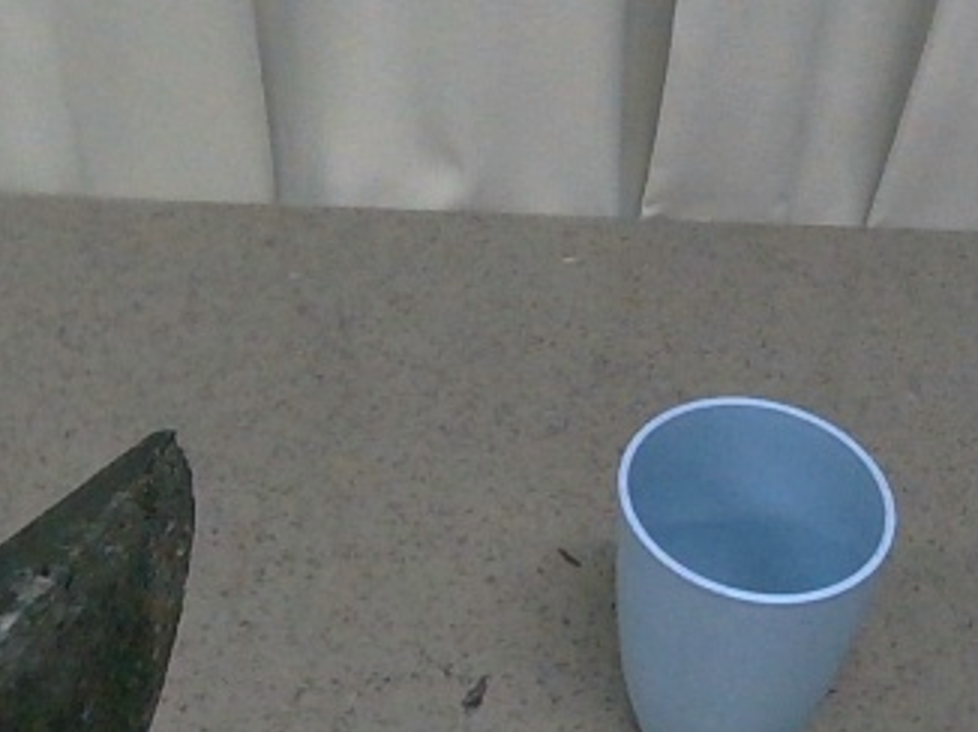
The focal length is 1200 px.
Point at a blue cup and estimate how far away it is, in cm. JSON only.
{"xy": [757, 508], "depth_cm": 39.5}
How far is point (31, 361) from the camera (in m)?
0.533
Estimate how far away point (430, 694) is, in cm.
40.2
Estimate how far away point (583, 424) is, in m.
0.521
